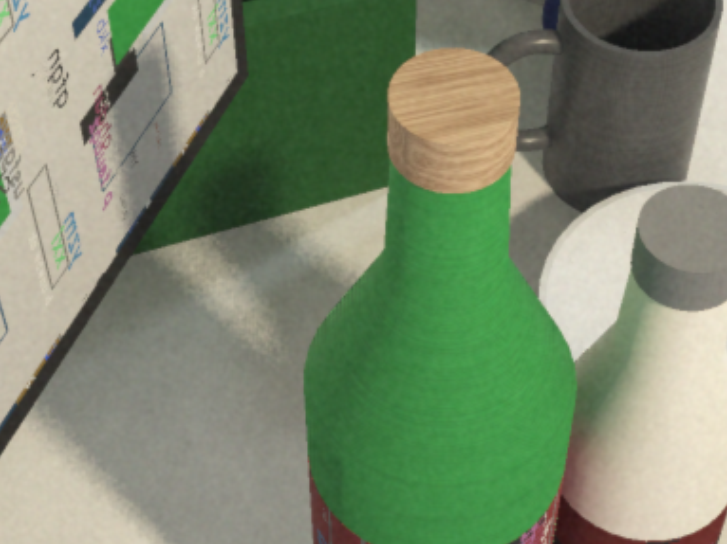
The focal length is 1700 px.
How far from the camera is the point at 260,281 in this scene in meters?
0.728

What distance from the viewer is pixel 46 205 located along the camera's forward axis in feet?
1.629

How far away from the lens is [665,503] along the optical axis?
50.6 cm

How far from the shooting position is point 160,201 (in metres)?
0.580

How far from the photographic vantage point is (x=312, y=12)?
2.161 feet

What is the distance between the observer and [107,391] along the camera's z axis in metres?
0.696

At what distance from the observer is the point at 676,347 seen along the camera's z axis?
0.468m

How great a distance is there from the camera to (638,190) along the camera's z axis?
0.711 m
